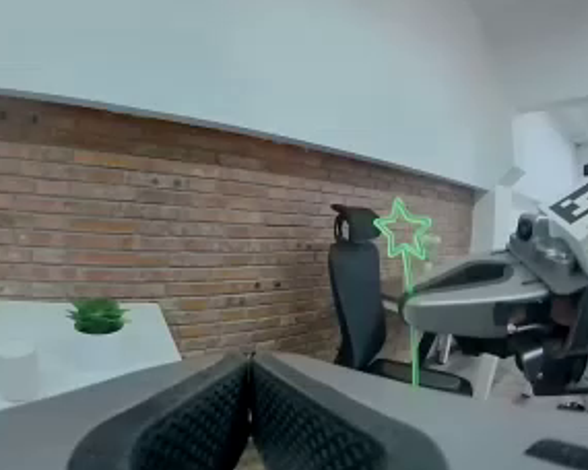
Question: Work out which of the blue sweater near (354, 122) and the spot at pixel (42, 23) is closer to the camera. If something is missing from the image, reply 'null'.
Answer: null

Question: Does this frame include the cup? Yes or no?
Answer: yes

